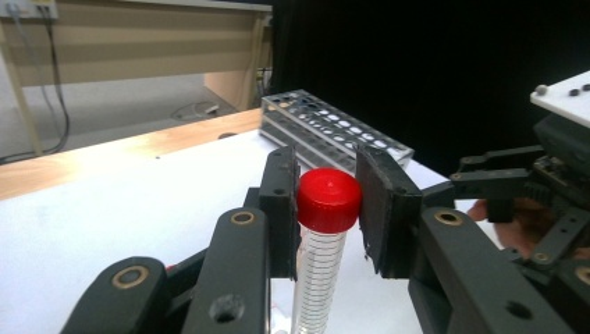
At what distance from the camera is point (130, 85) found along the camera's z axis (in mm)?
2213

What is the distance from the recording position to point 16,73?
3.844 ft

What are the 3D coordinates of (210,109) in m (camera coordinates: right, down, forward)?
(-0.599, -0.414, 2.151)

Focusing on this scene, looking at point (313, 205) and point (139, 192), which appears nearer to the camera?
point (313, 205)

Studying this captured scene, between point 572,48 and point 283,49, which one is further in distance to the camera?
point 283,49

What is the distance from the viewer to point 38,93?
4.280 ft

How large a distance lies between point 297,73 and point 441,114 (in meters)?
0.803

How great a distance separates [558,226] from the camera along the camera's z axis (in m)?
0.172

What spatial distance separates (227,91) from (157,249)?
201.7cm

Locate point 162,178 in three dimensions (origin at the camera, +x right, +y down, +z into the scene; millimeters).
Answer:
(-182, 16, 414)

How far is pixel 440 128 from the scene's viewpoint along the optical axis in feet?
3.531

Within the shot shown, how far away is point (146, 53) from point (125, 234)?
1383 mm

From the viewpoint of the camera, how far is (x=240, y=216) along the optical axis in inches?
2.92

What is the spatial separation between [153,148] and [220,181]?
0.155 m

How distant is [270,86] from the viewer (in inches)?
66.33

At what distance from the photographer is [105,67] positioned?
1.358 m

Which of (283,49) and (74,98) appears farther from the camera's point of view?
(74,98)
